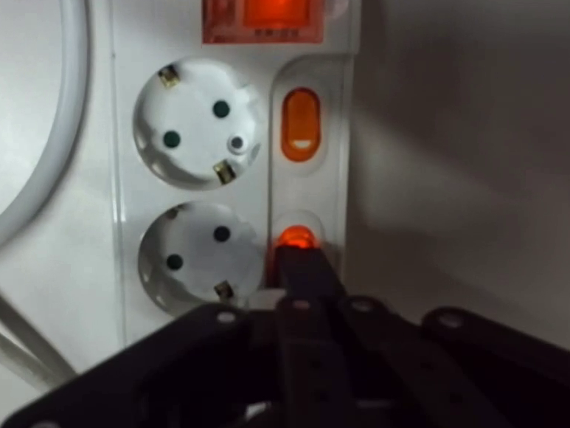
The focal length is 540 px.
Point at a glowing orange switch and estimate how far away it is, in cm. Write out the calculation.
Location: (298, 237)
Opposite edges: (278, 237), (315, 237)
Span in pixels = 315 − 278 = 37 px
Actual span ≈ 1.1 cm
Distance = focal length × actual span / span in pixels = 540 × 1.1 / 37 = 16.1 cm
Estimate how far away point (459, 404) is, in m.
0.088
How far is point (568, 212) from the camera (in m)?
0.207
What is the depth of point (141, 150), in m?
0.166
